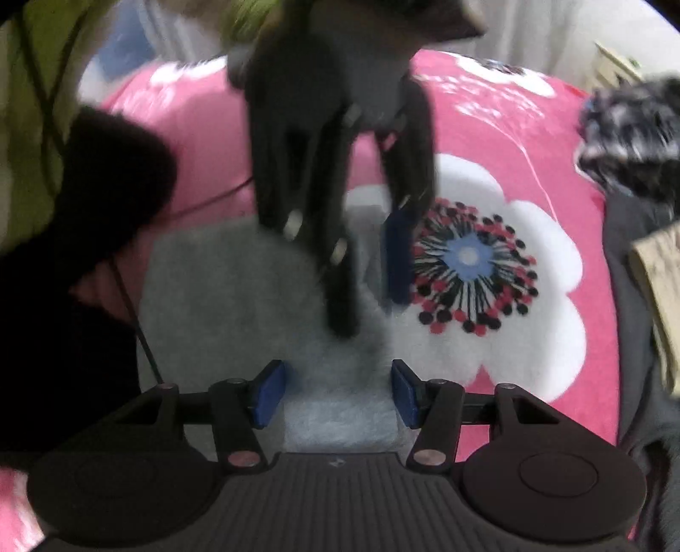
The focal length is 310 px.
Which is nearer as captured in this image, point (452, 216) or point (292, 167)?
point (292, 167)

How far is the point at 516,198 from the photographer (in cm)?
27.7

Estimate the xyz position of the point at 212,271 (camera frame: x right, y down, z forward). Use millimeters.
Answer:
(-109, -13, 256)

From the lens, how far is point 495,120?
0.339 meters

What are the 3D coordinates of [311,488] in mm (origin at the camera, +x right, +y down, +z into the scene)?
(-5, 35, 46)

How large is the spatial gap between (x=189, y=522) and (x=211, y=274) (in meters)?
0.243

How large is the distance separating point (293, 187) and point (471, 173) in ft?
0.756

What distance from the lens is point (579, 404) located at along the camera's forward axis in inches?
7.04

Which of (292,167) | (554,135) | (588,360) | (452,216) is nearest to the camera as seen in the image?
(292,167)

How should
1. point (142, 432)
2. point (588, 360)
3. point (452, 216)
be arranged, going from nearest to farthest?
point (142, 432), point (588, 360), point (452, 216)

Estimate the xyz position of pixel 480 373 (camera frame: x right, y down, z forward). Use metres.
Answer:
(0.099, 0.061, 0.201)

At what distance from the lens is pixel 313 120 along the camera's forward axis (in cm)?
12.5

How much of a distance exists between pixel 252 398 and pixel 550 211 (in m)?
0.326

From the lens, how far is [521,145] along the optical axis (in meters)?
0.318

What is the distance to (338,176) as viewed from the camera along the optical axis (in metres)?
0.140

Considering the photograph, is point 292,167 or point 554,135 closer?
point 292,167

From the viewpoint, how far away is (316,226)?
0.501ft

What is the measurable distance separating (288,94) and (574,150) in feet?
1.400

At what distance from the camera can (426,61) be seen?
417 millimetres

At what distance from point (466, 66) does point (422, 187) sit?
0.424 meters

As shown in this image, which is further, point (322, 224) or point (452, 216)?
point (452, 216)

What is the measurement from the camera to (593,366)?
19.1 centimetres

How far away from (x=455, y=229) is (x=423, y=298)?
7.5 centimetres
